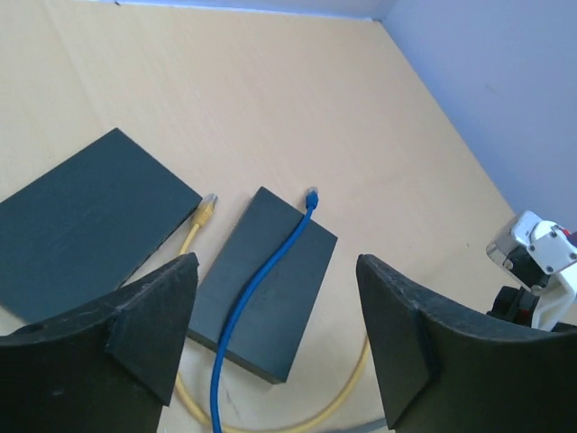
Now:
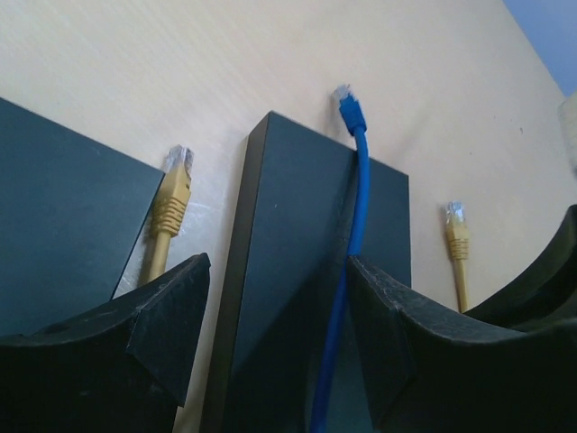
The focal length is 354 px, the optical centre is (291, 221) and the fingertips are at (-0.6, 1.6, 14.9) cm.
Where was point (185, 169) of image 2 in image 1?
[213, 203]
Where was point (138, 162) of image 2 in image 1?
[191, 190]
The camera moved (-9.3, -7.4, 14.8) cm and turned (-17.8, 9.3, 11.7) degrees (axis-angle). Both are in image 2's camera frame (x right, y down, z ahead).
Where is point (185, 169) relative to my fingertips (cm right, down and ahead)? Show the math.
In image 1: (213, 203)
Lens distortion: small
Without the rotation = (213, 203) rotated by (17.8, -9.3, -11.7) degrees = (129, 109)
Disparity in y = 109 - 169 = -60 px
Pixels from centre = 109 - 221 = -112 px
Depth = (focal length * move down - pixels from centre * move ahead) / disparity = (354 * (-7.4) - (-112) * 14.8) / (-60) = (-2619.6 - (-1657.6)) / (-60) = -962 / (-60) = 16.0 cm
Right of the camera = (x - centre x) * depth / focal length = (185 - 291) * 16.0 / 354 = -4.8 cm
Down from the camera = (y - centre y) * depth / focal length = (169 - 221) * 16.0 / 354 = -2.4 cm
From the fingertips = (right, down, depth) - fingertips = (-4.8, -2.4, 16.0) - (-0.6, 1.6, 14.9) = (-4.2, -4.0, 1.1) cm
Between the fingers? no
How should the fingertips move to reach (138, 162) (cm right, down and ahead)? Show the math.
In image 1: (191, 190)
Lens distortion: small
Without the rotation = (191, 190) rotated by (17.8, -9.3, -11.7) degrees = (98, 98)
Disparity in y = 98 - 162 = -64 px
Pixels from centre = 98 - 221 = -123 px
Depth = (focal length * move down - pixels from centre * move ahead) / disparity = (354 * (-7.4) - (-123) * 14.8) / (-64) = (-2619.6 - (-1820.4)) / (-64) = -799.2 / (-64) = 12.5 cm
Right of the camera = (x - centre x) * depth / focal length = (138 - 291) * 12.5 / 354 = -5.4 cm
Down from the camera = (y - centre y) * depth / focal length = (162 - 221) * 12.5 / 354 = -2.1 cm
From the fingertips = (right, down, depth) - fingertips = (-5.4, -2.1, 12.5) - (-0.6, 1.6, 14.9) = (-4.8, -3.7, -2.4) cm
Between the fingers? no
